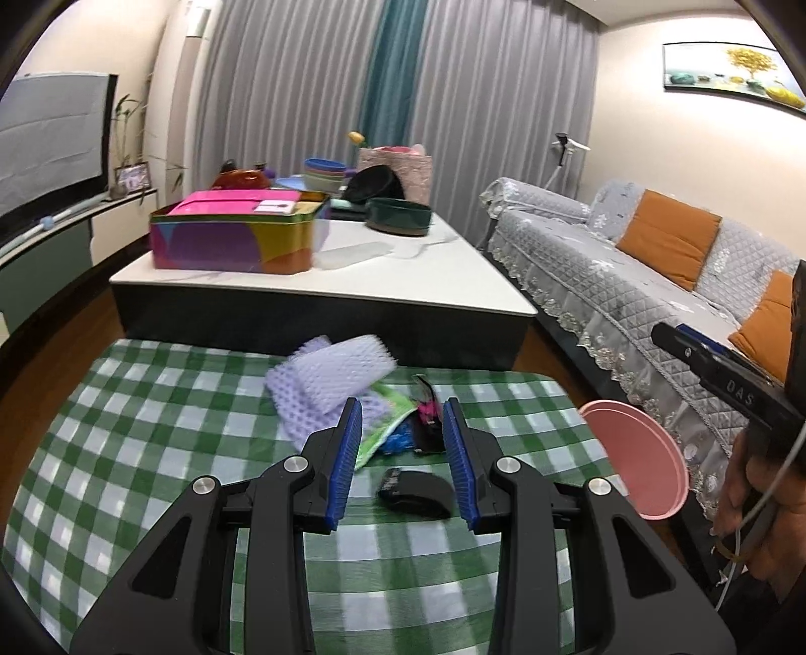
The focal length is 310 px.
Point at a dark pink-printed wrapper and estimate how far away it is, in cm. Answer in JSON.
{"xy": [428, 408], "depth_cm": 29.5}
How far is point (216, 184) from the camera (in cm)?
41.5
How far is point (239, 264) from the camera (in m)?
0.34
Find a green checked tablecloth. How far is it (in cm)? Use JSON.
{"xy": [151, 454], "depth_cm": 21.1}
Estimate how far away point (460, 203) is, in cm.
212.2
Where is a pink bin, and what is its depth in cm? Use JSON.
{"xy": [640, 454], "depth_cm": 42.4}
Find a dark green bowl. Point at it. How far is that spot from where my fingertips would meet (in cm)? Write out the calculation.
Where the fingertips would meet: pixel (403, 409), depth ~ 13.1 cm
Dark green bowl: pixel (398, 217), depth ~ 59.3 cm
Forward = object depth - fingertip depth = 59.3 - 13.1 = 46.2 cm
Right of the fingertips ~ -1.0 cm
Down from the fingertips ~ -25.7 cm
Total distance = sqrt(forward**2 + right**2 + down**2) = sqrt(46.2**2 + (-1.0)**2 + (-25.7)**2) = 52.9 cm
